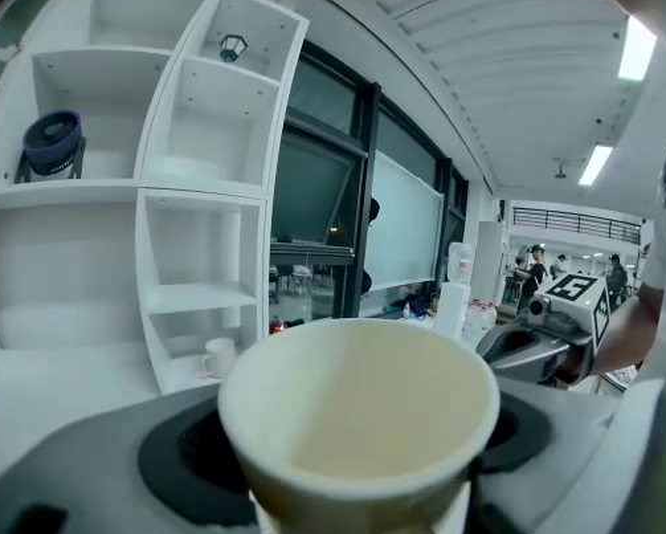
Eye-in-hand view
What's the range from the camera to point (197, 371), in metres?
About 0.50 meters.
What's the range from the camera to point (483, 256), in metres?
About 2.97 meters from the camera.
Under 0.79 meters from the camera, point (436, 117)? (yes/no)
no
